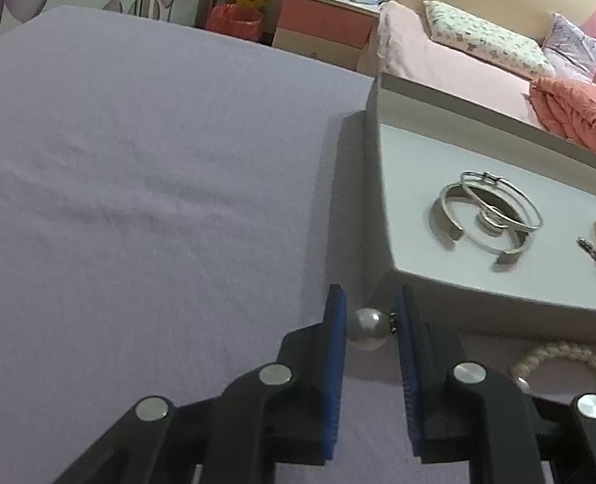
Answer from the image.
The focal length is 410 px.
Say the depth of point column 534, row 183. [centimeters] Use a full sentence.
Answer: The distance from the camera to point column 534, row 183 comes out to 30.3 cm.
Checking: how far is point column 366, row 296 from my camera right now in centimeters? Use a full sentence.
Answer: The distance from the camera to point column 366, row 296 comes out to 18.3 cm.
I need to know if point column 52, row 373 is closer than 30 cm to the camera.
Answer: yes
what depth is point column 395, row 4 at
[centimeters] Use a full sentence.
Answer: In this image, the depth of point column 395, row 4 is roughly 173.6 cm.
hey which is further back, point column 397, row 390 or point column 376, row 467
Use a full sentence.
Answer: Between point column 397, row 390 and point column 376, row 467, the more distant from the lens is point column 397, row 390.
